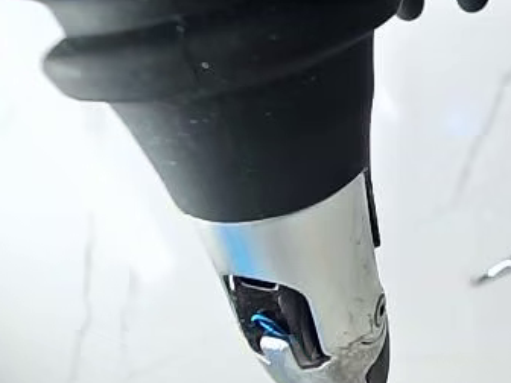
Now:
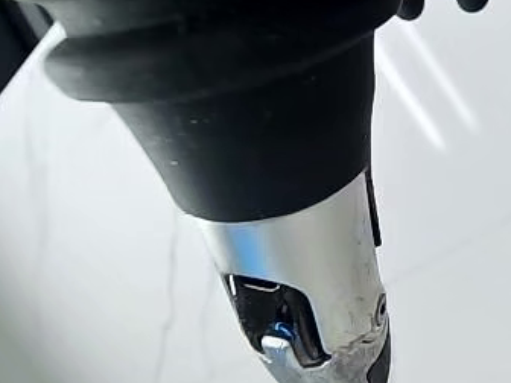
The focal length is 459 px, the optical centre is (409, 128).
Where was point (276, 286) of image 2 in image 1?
on the gripper
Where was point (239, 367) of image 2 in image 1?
[160, 368]
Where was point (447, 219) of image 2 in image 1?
hidden
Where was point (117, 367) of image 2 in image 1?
[26, 376]
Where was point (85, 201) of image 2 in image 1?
out of view
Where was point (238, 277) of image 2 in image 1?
on the gripper
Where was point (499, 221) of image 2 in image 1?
[415, 222]
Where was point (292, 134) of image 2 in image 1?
on the gripper
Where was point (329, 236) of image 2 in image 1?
on the gripper
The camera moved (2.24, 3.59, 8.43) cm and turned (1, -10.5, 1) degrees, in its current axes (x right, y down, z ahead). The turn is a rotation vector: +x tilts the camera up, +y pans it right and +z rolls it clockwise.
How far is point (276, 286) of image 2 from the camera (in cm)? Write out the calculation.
Same point in image 1: it moves with the camera, so can't triangulate
Depth ≈ 7.4 cm
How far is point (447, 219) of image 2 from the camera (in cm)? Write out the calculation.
Same point in image 1: hidden, so can't triangulate
Depth ≈ 79.2 cm
